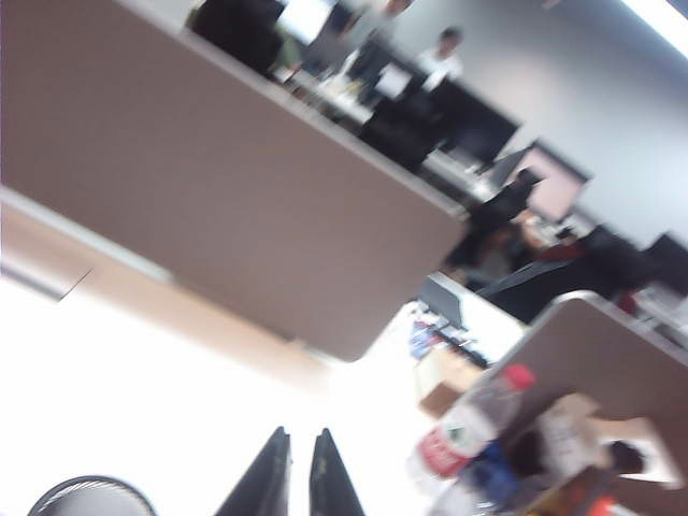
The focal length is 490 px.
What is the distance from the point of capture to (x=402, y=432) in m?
0.808

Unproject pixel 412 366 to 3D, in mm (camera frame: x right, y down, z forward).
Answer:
(129, 227, 1014)

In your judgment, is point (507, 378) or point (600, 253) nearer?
point (507, 378)

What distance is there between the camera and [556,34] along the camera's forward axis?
14.029 ft

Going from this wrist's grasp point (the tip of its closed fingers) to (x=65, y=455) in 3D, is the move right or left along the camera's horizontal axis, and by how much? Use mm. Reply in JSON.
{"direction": "left", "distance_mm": 262}

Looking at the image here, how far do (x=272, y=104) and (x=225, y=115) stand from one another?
0.206ft

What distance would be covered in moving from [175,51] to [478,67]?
14.116 feet

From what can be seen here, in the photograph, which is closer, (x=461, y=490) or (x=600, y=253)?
(x=461, y=490)

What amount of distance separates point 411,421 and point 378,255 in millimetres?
319

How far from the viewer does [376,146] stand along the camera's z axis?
9.442ft

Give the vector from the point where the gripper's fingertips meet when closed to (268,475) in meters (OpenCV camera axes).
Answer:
(-0.005, -0.001, -0.014)

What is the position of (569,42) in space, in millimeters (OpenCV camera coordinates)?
(1910, -1867, 4285)

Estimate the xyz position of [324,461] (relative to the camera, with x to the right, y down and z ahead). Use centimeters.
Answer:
(-0.5, 3.6, 8.6)

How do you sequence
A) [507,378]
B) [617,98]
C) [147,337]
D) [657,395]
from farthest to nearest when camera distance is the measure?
1. [617,98]
2. [657,395]
3. [507,378]
4. [147,337]

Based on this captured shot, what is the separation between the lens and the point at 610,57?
14.072 feet

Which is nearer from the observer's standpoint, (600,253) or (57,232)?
(57,232)

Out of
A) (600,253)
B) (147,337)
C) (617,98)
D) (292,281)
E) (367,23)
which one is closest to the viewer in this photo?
(147,337)

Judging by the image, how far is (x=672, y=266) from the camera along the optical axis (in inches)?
118.36

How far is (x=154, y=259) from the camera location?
750 millimetres

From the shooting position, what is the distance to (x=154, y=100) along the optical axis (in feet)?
2.029

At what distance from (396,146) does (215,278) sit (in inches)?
89.47

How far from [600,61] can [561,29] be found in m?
0.447

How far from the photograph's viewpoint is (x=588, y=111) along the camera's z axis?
443.0 centimetres

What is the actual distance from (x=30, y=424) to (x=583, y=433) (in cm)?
80.2

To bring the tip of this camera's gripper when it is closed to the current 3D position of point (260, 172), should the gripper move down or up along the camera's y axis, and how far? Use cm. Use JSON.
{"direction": "up", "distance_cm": 15.1}

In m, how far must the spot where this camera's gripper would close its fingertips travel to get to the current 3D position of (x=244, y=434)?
0.563

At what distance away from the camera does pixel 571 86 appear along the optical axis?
14.398 feet
